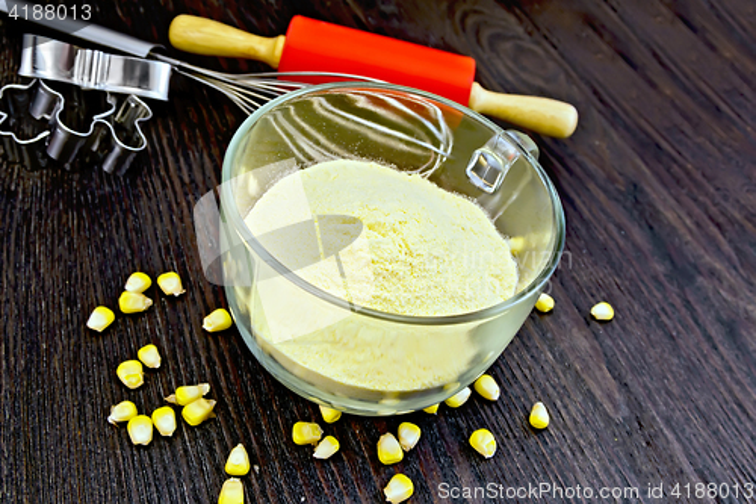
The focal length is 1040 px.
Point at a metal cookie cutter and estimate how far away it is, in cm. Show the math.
Location: (94, 68)
Edges: (21, 53), (170, 84)
Span in the image = √((170 - 21)² + (84 - 53)²) = 152 px
Physical span ≈ 7.4 cm
Depth = focal length · physical span / span in the image = 1040 · 7.4 / 152 = 50.6 cm
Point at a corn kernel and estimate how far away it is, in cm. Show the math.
Location: (188, 394)
Edges: (167, 400), (209, 386)
Span in the image = √((209 - 167)² + (400 - 386)²) = 44 px
Physical span ≈ 1.8 cm
Depth = focal length · physical span / span in the image = 1040 · 1.8 / 44 = 42.5 cm
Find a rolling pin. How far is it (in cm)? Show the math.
Location: (374, 64)
Edges: (174, 18), (576, 112)
Span in the image = √((576 - 174)² + (112 - 18)²) = 413 px
Physical span ≈ 20.6 cm
Depth = focal length · physical span / span in the image = 1040 · 20.6 / 413 = 51.9 cm
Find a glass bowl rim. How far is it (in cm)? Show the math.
Location: (363, 309)
Edges: (224, 164), (557, 264)
Span in the image = √((557 - 224)² + (264 - 164)²) = 348 px
Physical span ≈ 12.6 cm
Depth = focal length · physical span / span in the image = 1040 · 12.6 / 348 = 37.7 cm
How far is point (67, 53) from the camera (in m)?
0.506
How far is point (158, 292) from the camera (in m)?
0.448
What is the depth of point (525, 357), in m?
0.453
